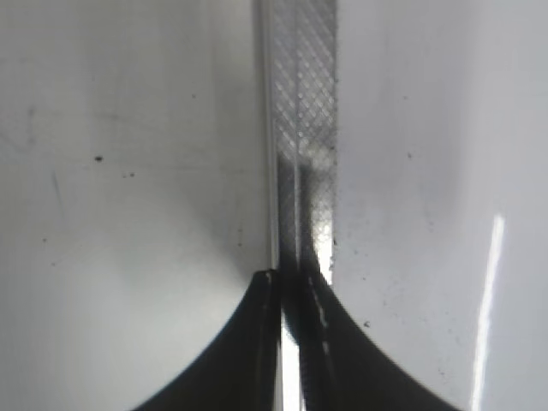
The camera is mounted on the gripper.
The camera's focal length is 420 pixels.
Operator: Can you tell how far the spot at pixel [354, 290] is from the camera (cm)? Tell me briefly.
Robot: About 12.5 centimeters.
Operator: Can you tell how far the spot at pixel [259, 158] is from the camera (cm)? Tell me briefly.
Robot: About 11.4 centimeters.
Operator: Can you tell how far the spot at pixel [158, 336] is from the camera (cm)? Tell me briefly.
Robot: About 12.8 centimeters.
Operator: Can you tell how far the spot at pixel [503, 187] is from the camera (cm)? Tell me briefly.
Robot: About 12.0 centimeters.
